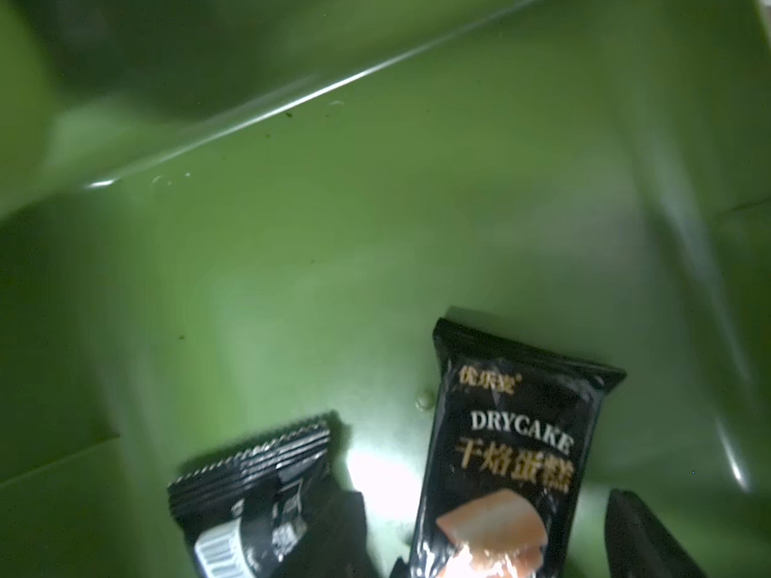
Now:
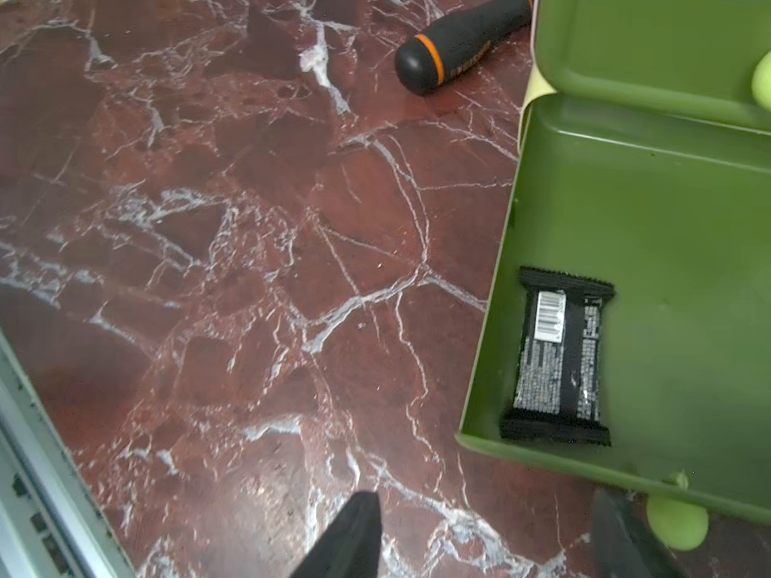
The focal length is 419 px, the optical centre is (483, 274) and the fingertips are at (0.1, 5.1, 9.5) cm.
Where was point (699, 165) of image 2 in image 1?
[380, 80]
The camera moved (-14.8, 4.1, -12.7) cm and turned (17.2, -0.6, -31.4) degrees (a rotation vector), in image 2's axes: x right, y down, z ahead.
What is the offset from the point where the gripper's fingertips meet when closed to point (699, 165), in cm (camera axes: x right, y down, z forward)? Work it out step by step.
Same point in image 1: (380, 80)
Lens distortion: small
Corrected for the turn = (380, 80) rotated by (-17.2, 0.6, 31.4) degrees = (467, 192)
Parallax in x = 467 - 699 = -232 px
Pixels from centre = 467 - 483 = -16 px
Depth = (focal length · move right - pixels from centre · move ahead) / parallax = (419 · (-14.8) - (-16) · (-12.7)) / (-232) = (-6201.2 - 203.2) / (-232) = -6404.4 / (-232) = 27.6 cm
Right of the camera ≈ 14.3 cm
Down from the camera ≈ -6.7 cm
Offset = (right, down, depth) - fingertips = (14.3, -6.7, 27.6) - (0.1, 5.1, 9.5) = (14.2, -11.8, 18.1) cm
If I closed now, would that point be between the fingertips? no
